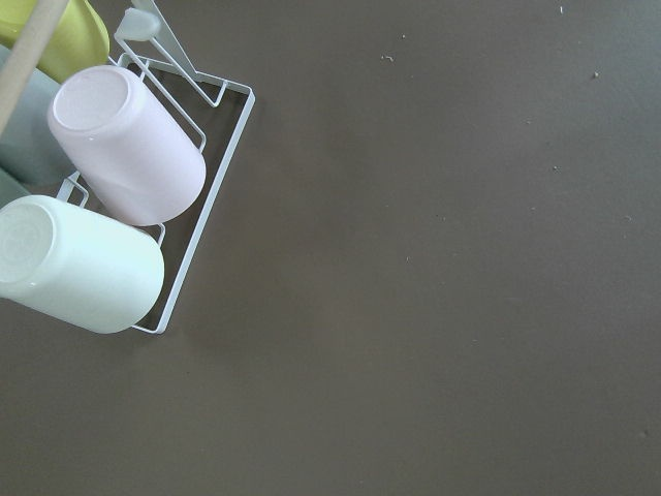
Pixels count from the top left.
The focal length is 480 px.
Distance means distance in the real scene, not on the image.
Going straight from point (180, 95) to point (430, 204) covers 24.7 centimetres.
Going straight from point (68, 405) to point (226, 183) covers 22.3 centimetres.
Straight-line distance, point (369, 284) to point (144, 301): 17.5 centimetres.
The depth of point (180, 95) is 44.0 centimetres.
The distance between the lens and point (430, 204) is 40.7 centimetres.
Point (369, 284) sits 39.6 centimetres from the camera.
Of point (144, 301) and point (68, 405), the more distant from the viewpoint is point (68, 405).
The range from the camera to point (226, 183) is 42.1 centimetres.
